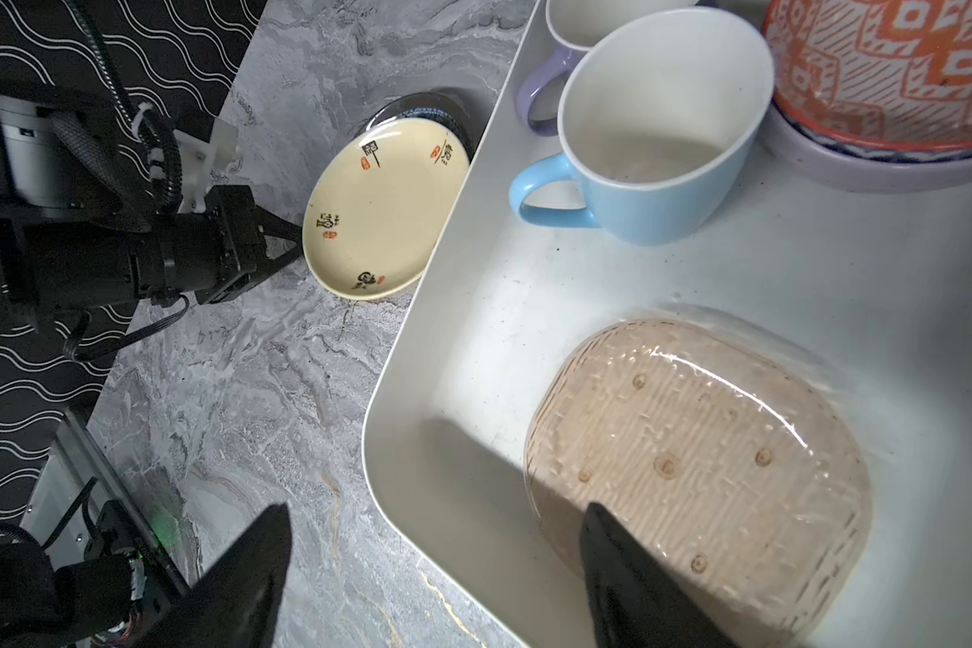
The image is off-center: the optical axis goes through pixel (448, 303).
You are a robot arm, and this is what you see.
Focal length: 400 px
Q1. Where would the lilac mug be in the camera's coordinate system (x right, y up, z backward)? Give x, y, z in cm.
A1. [6.4, 12.4, -24.2]

